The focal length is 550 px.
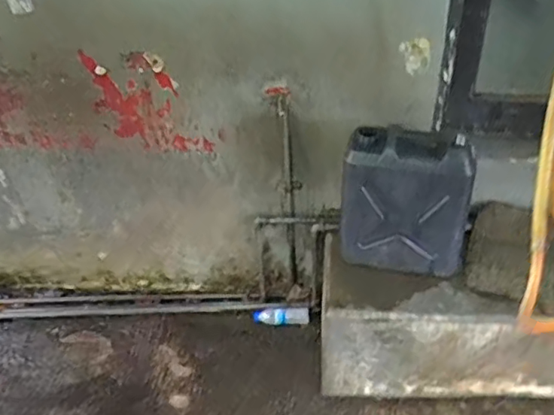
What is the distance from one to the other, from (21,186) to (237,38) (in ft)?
2.82

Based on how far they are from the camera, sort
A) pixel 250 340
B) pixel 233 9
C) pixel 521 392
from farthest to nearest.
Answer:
pixel 250 340, pixel 521 392, pixel 233 9

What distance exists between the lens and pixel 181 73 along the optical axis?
148.2 centimetres

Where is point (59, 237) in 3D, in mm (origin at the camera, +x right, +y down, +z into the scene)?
(-727, 102, 1846)

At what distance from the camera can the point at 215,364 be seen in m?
1.74

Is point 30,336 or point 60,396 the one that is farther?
point 30,336

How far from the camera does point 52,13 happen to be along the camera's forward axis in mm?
1387

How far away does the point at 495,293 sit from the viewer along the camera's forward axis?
4.818ft

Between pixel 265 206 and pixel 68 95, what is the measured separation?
2.146 ft

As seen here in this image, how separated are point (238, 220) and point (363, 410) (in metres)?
0.68

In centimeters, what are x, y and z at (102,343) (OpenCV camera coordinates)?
(-57.3, 44.7, 182.0)

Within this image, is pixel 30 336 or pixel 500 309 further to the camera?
pixel 30 336

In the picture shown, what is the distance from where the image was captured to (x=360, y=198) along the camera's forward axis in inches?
56.59

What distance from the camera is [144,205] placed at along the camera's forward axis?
1.77 m

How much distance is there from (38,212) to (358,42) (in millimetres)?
1139

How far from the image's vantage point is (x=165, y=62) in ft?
4.79

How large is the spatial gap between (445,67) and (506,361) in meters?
0.82

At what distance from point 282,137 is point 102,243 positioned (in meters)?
0.73

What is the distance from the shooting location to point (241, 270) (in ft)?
6.19

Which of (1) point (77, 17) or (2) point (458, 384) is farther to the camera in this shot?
(2) point (458, 384)

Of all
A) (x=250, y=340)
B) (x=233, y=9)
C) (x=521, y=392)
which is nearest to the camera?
(x=233, y=9)

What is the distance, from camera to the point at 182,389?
1681 mm

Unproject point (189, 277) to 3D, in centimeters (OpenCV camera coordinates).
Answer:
(-30.5, 24.2, 192.7)
